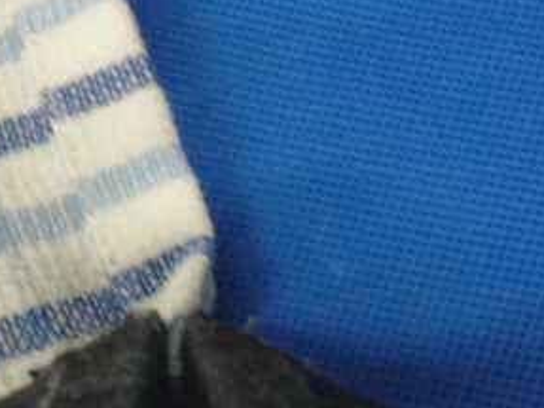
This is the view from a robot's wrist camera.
(1) I want to know how far pixel column 330, row 105 is from pixel column 522, row 363. Report lengths in cm.
Solution: 4 cm.
(2) Could you estimate how far pixel column 19, row 209 is from the camera (cm)?
Solution: 17 cm.
(3) How distant is pixel column 148, row 25 from pixel column 319, row 198 (cm)?
Solution: 4 cm.
(4) Let me know the depth of pixel column 522, row 363. Report lengths in cm.
Solution: 17 cm.
(5) Please report the distance between the lens and pixel column 319, row 198. Report lengths in cm.
Solution: 17 cm.
(6) Between pixel column 476, row 219 and pixel column 46, row 221, how far is it (cm)?
Solution: 6 cm.
(7) Looking at this photo, what's the depth of pixel column 330, row 105 (cm)?
Solution: 18 cm.
(8) How far away from the viewer does pixel column 46, row 221 sit (cm)?
Solution: 17 cm.
